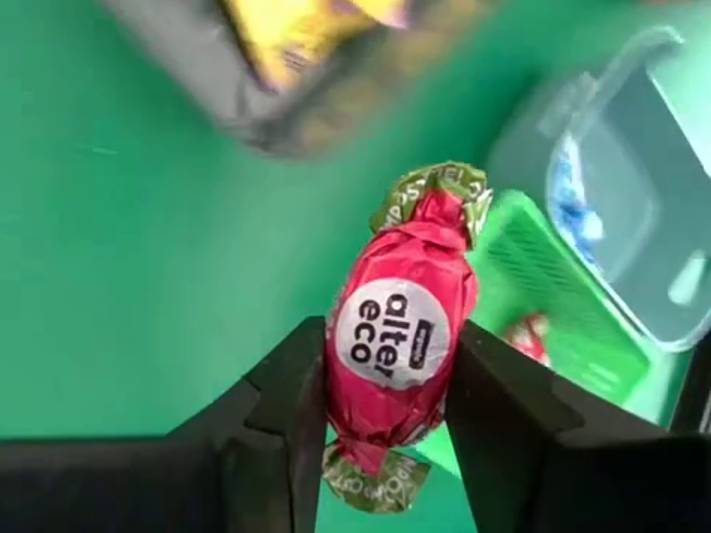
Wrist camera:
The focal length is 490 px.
- range delta point (605, 138) minus point (523, 195): 0.08 metres
- range to point (220, 51): 0.19 metres
- point (130, 360) distance from point (523, 195): 0.18 metres
- point (29, 214) observed depth: 0.18 metres
- distance from camera to point (130, 360): 0.21 metres
- farther target (point (336, 334), point (569, 276)): point (569, 276)
- direct distance point (220, 51)–point (336, 334): 0.15 metres
